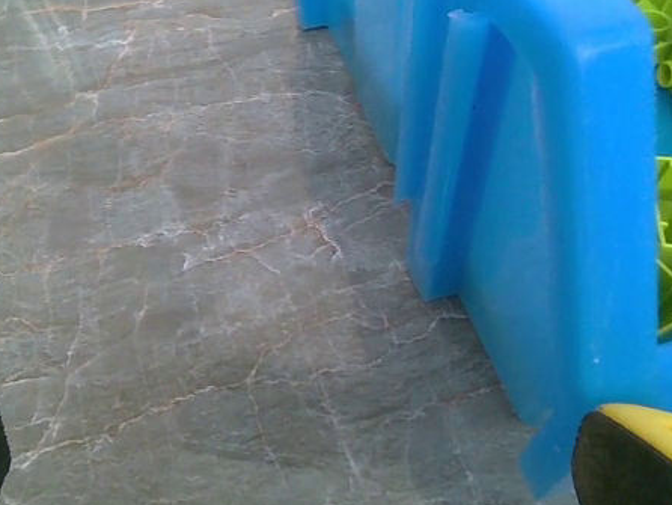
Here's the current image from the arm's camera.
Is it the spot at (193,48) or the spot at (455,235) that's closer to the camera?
the spot at (455,235)
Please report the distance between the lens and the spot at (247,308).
7 inches
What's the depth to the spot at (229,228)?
8 inches
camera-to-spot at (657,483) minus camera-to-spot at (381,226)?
-4 inches
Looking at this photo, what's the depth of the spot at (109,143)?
9 inches
